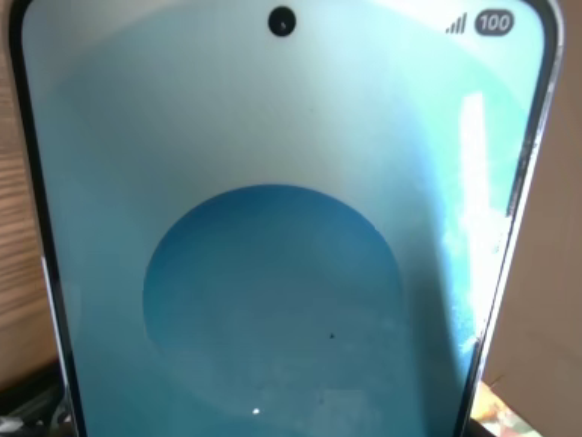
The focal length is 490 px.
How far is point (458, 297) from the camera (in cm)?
7.9
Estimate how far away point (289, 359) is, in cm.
8.5
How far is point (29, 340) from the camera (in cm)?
33.7
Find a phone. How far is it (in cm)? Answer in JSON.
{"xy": [283, 144], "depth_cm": 7.1}
